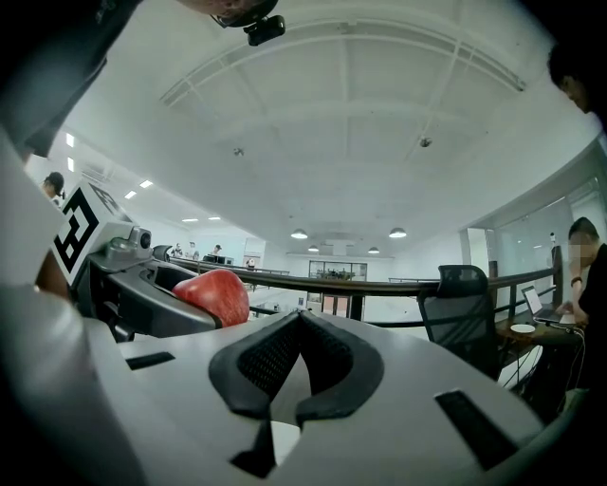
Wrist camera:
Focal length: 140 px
Q1. distance from pixel (370, 119) to pixel (325, 286)? In m, please.
A1. Estimated: 2.71 m.

Q2. Would you say pixel (325, 286) or pixel (339, 183) is farther from the camera?
A2. That would be pixel (339, 183).

Q3. What distance separates pixel (278, 188) from the camera? In m, please.
A3. The camera is 3.81 m from pixel (278, 188).

Q4. Depth of pixel (203, 226) from the viewer? In m, please.
A4. It's about 5.94 m away.

Q5. Where along the depth axis is pixel (331, 214), counting from the camera? In m, please.
A5. Maybe 4.81 m.

Q6. What depth does the camera see pixel (345, 201) at? In m, please.
A6. Somewhere near 4.13 m.

Q7. How far away from the viewer does pixel (370, 119) sit? In m, please.
A7. About 1.84 m from the camera.

Q8. What is the direct line distance between pixel (339, 183) and pixel (278, 188)? In m, please.
A8. roughly 1.64 m

